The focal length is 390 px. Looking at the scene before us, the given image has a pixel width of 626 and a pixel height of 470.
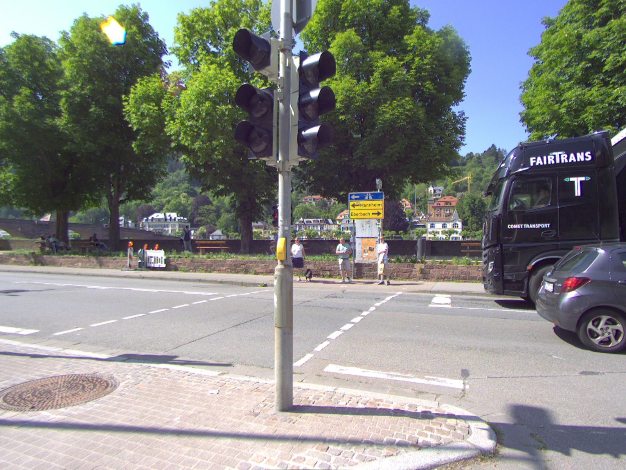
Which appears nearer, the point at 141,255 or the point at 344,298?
the point at 344,298

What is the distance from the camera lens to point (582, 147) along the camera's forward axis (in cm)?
892

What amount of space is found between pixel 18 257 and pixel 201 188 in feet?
40.3

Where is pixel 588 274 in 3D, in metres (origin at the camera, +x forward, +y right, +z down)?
(5.50, 3.88, 0.54)

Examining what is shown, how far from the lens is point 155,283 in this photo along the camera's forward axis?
13545mm

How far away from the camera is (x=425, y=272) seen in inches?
614

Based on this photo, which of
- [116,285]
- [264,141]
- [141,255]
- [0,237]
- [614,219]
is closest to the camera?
[264,141]

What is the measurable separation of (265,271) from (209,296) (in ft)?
26.8

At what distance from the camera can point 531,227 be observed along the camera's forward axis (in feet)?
29.7

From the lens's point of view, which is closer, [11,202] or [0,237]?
[11,202]

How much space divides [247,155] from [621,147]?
9.51 meters

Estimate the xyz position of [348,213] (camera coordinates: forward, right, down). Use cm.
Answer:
(1682, 153, -88)

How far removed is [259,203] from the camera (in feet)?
87.1

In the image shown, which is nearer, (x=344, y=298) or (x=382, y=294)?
(x=344, y=298)

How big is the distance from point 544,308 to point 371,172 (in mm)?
17276

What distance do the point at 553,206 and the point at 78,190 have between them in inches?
1221

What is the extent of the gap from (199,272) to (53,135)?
16149 mm

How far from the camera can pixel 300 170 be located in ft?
72.2

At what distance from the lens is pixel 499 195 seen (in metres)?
9.34

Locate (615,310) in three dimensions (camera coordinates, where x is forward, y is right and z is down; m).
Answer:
(5.38, 4.17, 1.00)

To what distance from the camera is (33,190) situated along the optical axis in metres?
28.6

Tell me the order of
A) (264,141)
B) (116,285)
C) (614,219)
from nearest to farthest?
(264,141), (614,219), (116,285)

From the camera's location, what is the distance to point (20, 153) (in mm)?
26830
